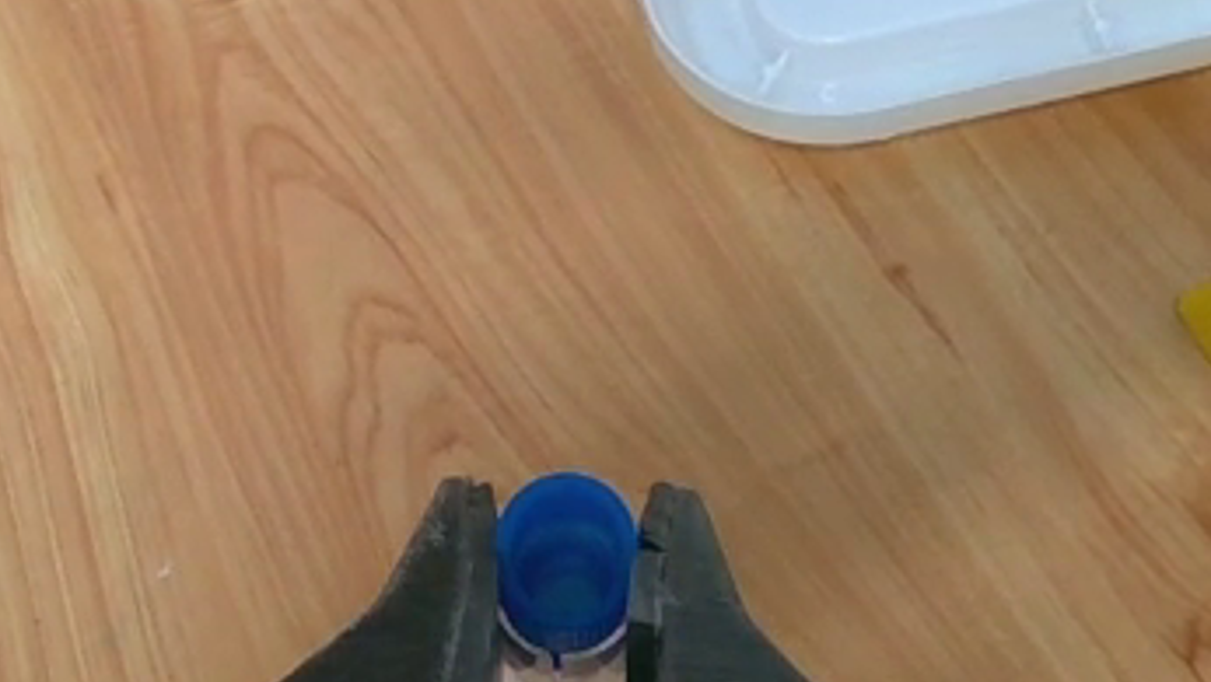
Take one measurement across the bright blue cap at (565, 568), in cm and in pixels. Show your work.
Actual span: about 1.1 cm
Edge pixels: (498, 568), (631, 568)
Apparent span = 631 - 498 = 133 px
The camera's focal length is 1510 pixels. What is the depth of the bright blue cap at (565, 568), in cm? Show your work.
Depth = focal length * actual span / apparent span = 1510 * 1.1 / 133 = 12.5 cm
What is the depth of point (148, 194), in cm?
27.5
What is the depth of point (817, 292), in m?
0.258
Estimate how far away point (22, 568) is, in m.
0.246
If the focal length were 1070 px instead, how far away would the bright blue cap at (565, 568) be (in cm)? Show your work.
Depth = focal length * actual span / apparent span = 1070 * 1.1 / 133 = 8.8 cm
